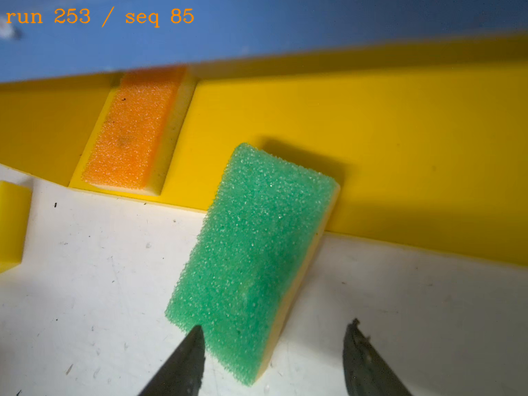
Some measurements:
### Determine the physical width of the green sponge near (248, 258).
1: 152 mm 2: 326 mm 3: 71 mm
3

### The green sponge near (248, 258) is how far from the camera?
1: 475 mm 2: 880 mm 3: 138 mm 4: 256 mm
3

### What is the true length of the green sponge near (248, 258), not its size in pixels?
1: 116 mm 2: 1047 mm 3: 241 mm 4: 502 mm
1

